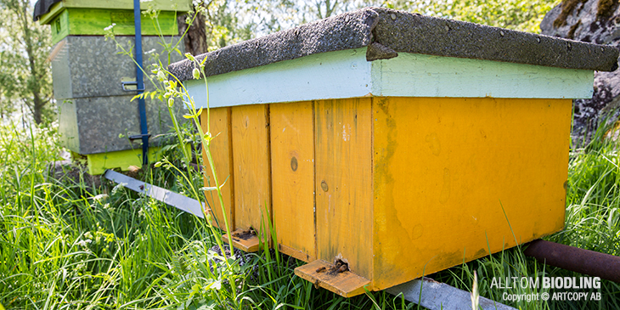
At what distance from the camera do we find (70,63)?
3.02 metres

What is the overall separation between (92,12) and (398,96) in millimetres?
2897

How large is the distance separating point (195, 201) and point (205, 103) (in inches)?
24.2

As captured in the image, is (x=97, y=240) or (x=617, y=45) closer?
(x=97, y=240)

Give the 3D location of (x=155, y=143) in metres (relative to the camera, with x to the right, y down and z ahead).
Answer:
(-1.31, -0.10, 3.36)

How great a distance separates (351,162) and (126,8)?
9.05 feet

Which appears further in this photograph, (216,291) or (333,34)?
(216,291)

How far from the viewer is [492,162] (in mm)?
1347

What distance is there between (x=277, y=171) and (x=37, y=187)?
208cm

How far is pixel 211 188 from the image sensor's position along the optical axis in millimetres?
1135

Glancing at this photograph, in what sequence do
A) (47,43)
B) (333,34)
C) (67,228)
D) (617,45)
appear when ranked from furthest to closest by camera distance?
(47,43)
(617,45)
(67,228)
(333,34)

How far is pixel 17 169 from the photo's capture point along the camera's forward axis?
276cm

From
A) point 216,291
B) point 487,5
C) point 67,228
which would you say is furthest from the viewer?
point 487,5

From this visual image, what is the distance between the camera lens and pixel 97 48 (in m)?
3.10

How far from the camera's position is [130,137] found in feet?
10.6

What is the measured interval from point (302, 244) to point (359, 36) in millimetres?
740

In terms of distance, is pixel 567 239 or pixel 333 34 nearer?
pixel 333 34

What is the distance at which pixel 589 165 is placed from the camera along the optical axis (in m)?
2.28

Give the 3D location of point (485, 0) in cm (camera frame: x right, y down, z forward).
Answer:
(368, -325, 834)

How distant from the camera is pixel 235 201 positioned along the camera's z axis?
1.71 meters

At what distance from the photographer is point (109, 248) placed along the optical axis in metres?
2.21

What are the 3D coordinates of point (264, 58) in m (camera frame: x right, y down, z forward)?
(-0.15, -0.32, 1.30)

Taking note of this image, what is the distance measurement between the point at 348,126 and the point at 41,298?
1.50m
